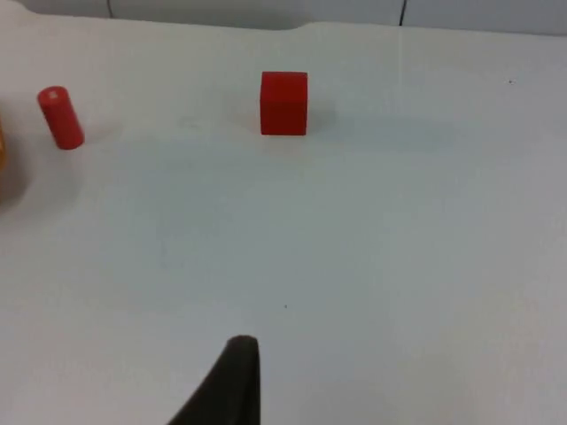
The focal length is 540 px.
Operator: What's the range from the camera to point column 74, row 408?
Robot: 387 millimetres
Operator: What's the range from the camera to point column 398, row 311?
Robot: 441 millimetres
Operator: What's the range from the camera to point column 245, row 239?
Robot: 490 millimetres
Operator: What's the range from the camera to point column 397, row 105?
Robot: 621 millimetres
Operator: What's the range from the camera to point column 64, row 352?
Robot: 416 millimetres
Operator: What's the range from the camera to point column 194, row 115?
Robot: 606 millimetres
